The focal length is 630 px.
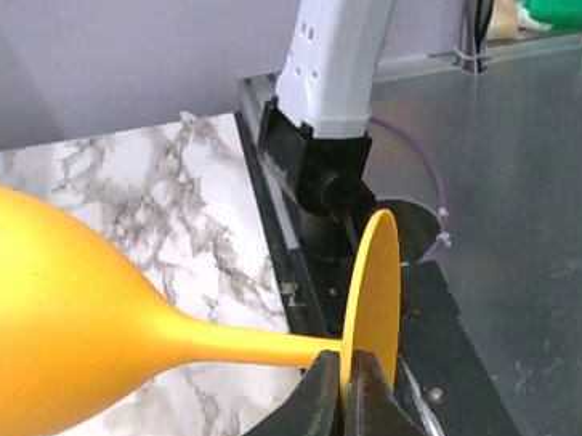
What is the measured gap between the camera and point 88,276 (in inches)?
6.58

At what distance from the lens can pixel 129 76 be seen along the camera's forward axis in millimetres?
790

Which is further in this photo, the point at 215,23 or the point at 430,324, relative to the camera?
the point at 215,23

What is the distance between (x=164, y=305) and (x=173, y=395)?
349 mm

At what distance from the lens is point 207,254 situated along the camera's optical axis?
0.611 meters

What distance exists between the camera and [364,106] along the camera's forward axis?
0.471 m

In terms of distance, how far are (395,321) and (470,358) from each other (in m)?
0.337

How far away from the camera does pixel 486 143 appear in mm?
698

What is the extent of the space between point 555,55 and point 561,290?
0.421 m

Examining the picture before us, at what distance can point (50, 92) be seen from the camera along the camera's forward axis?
781 mm

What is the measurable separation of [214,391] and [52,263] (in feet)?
1.161

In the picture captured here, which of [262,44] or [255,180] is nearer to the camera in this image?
[255,180]

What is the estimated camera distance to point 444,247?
58.5cm

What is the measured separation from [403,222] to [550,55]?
1.262ft

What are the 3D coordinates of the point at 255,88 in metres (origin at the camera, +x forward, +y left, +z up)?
(0.816, 0.041, 0.158)

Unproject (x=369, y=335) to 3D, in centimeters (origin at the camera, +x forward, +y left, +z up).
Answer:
(15.4, -2.0, -2.9)

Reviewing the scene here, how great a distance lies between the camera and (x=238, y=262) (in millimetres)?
600

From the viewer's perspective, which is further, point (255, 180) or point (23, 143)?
point (23, 143)

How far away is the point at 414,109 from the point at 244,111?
20.6 centimetres

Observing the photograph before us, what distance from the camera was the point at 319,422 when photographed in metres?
0.097

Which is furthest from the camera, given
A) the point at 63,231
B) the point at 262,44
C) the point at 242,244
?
the point at 262,44

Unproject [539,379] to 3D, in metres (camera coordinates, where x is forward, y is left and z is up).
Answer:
(0.470, -0.198, -0.128)

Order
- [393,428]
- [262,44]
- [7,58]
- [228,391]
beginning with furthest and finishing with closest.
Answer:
[262,44] > [7,58] > [228,391] > [393,428]
